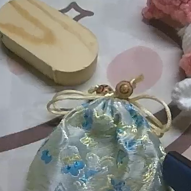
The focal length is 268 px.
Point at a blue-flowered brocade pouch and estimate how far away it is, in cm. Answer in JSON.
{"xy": [97, 167], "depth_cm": 15.1}
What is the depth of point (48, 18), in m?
0.205
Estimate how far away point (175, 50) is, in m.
0.222
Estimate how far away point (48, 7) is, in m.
0.210
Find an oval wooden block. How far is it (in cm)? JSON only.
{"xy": [46, 40], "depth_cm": 19.7}
